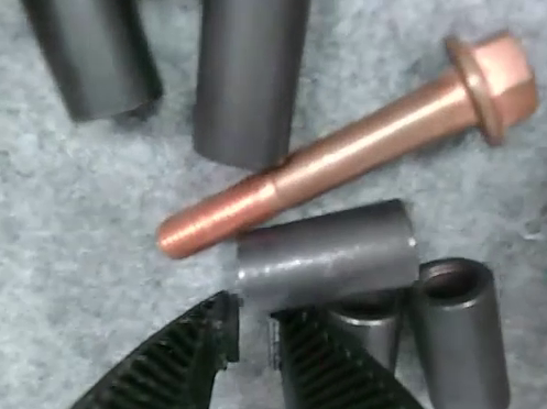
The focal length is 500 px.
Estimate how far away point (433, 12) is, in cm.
8.7
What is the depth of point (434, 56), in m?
0.090
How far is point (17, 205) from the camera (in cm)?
11.2
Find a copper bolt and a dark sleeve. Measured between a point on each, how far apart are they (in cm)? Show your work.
Copper bolt: at (359, 135), depth: about 9.0 cm
Dark sleeve: at (326, 257), depth: about 9.7 cm
Difference across the image: about 2.3 cm
Depth difference = 9.7 - 9.0 = 0.7 cm
Distance = sqrt(difference across the image^2 + depth difference^2) = sqrt(2.3^2 + 0.7^2) = 2.4 cm
